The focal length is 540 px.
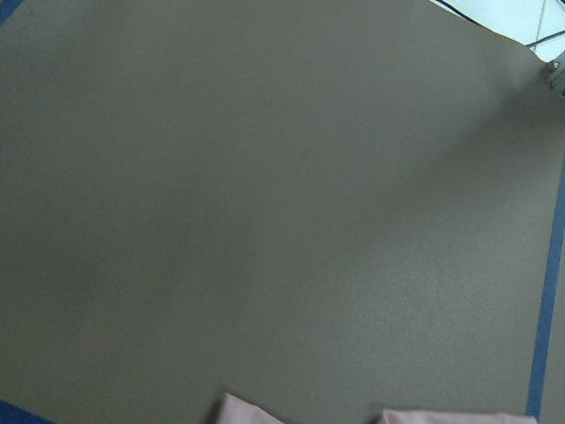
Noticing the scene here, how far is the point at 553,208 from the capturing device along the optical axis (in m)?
0.398

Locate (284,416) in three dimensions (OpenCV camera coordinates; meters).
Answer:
(0.001, 0.108, 0.284)

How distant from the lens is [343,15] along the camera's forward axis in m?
0.418

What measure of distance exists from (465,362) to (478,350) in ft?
0.041

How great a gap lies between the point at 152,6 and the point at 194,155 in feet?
0.380

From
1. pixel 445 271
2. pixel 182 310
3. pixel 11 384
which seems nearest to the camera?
pixel 11 384

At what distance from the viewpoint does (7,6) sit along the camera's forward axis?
13.44 inches

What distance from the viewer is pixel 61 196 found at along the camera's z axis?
0.990 feet

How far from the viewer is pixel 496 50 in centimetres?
45.0

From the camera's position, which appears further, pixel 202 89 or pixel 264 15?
pixel 264 15

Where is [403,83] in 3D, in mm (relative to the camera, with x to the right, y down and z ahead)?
(90, -96, 407)

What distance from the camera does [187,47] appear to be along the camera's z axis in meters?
0.366

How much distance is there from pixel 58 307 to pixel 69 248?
32 millimetres

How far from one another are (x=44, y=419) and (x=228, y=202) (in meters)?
0.149

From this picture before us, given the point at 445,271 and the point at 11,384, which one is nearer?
the point at 11,384

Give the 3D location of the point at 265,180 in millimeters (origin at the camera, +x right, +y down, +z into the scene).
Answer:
(-11, -20, 341)

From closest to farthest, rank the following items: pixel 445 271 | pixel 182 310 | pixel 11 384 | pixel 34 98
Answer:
pixel 11 384
pixel 182 310
pixel 34 98
pixel 445 271

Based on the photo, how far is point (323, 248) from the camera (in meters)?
0.333

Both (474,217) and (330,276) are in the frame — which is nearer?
(330,276)

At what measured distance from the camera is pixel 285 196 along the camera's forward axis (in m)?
0.340

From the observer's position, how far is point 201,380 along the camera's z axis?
28.1cm

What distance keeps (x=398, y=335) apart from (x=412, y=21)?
25.6cm
